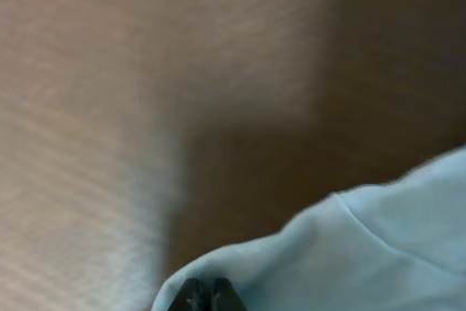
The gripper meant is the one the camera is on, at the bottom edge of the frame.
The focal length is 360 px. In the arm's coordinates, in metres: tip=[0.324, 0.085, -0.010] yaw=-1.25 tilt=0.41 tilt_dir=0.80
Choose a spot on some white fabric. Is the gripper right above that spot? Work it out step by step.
White fabric: at (399, 279)
Spot straight below the gripper: (206, 290)
Error right in the image ~ 0.050 m
Error up in the image ~ 0.008 m
Image right, in the arm's axes = (cos(yaw), sin(yaw)) = (cos(-1.25), sin(-1.25)) = (0.315, -0.949)
Image up, in the arm's axes = (-sin(yaw), cos(yaw)) = (0.949, 0.315)
Move = error right * image right + error up * image up = 0.050 * (0.315, -0.949) + 0.008 * (0.949, 0.315) = (0.023, -0.045) m
Goal = tip + move = (0.324, 0.085) + (0.023, -0.045) = (0.347, 0.040) m
Length of the move = sqrt(0.023**2 + (-0.045)**2) = 0.051 m
Lined up (within 0.02 m)? 0.051 >= 0.02, so no
